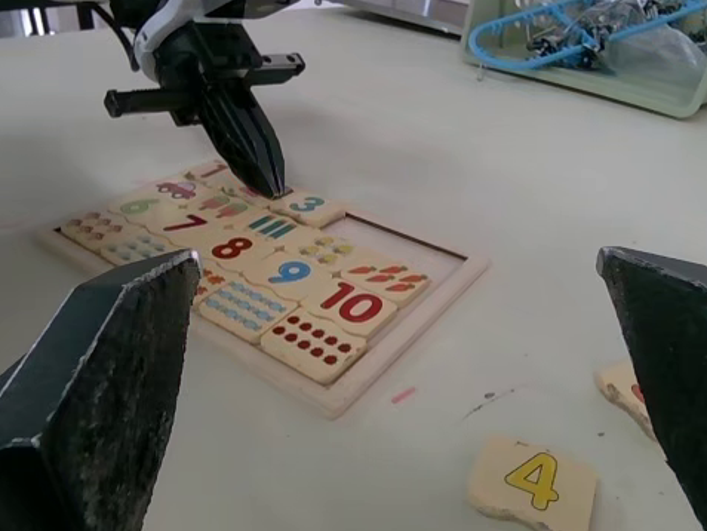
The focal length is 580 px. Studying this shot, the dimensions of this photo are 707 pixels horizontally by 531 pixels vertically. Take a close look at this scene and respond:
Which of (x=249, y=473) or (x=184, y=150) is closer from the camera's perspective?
(x=249, y=473)

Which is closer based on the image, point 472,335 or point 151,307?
point 151,307

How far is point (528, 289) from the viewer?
0.269 m

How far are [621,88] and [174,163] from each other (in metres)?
0.394

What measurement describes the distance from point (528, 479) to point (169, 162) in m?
0.297

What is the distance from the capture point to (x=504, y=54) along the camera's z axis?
1.946 ft

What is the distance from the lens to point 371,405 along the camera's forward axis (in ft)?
0.682

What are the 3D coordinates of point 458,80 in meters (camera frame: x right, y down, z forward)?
(0.104, -0.181, 0.558)

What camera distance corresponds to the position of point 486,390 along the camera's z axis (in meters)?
0.215

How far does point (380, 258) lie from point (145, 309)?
0.671 feet

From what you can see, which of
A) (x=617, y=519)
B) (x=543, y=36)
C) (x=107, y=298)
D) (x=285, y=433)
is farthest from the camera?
(x=543, y=36)

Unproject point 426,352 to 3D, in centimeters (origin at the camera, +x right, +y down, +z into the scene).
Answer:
(2.9, 3.4, 23.2)

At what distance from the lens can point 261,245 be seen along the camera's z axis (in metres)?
0.287

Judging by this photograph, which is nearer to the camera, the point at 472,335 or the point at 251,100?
the point at 472,335

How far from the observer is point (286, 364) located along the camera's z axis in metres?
0.219

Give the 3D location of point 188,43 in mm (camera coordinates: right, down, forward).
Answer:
(-91, -122, 309)

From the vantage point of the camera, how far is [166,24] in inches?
12.05

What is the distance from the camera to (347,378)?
215 mm

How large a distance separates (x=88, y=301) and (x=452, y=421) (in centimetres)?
15.6

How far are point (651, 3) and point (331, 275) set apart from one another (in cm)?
53.0

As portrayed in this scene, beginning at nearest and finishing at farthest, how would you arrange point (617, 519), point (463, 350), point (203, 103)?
point (617, 519)
point (463, 350)
point (203, 103)

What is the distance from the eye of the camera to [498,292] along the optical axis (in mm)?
266
